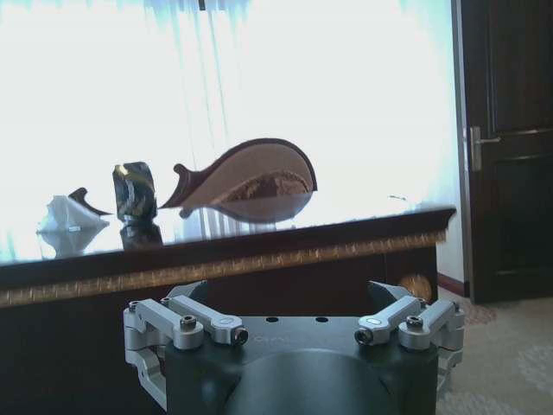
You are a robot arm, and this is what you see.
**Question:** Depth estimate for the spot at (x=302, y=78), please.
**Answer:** 245.4 cm from the camera.

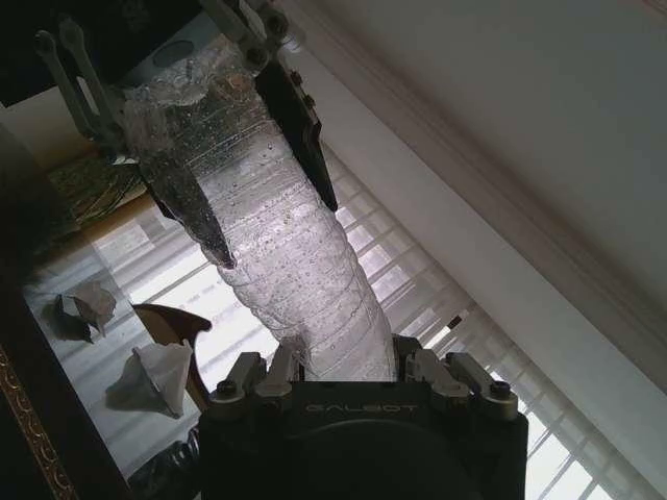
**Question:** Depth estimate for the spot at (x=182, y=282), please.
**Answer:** 265.0 cm from the camera.

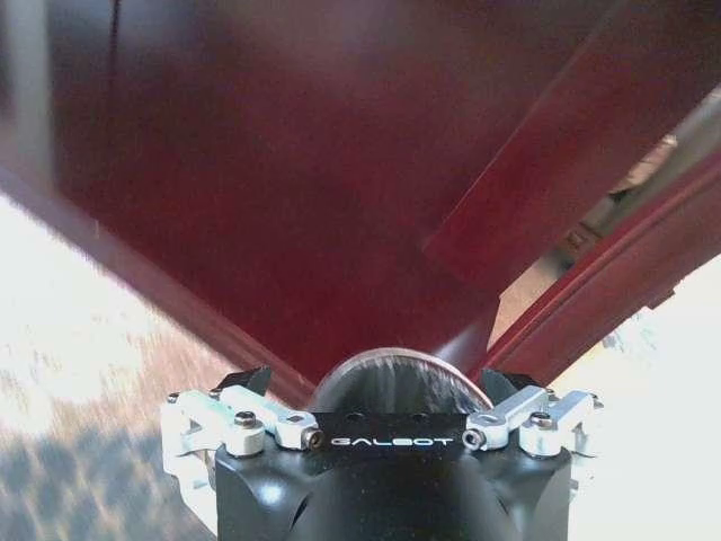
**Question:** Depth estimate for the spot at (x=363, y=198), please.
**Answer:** 57.0 cm from the camera.

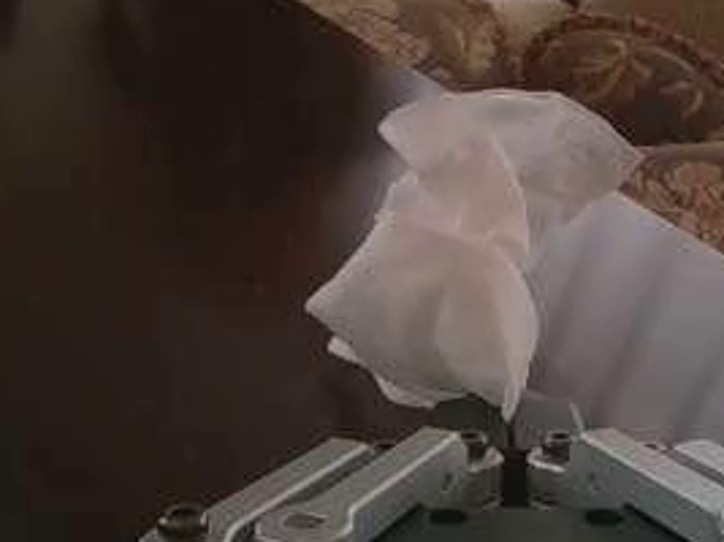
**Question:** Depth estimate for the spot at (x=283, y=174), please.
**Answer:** 36.1 cm from the camera.

